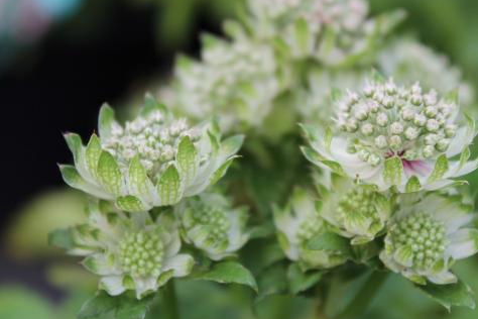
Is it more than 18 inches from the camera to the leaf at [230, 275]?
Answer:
nope
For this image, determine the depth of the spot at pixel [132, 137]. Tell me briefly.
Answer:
Depth: 7.5 inches.
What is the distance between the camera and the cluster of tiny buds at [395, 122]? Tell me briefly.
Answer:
7.5 inches or so.
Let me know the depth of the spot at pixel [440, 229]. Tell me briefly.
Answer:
The depth is 7.5 inches.
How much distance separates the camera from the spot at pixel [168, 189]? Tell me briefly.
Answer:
It's 7.2 inches away.
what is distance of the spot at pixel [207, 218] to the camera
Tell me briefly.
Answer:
Maybe 7.6 inches.
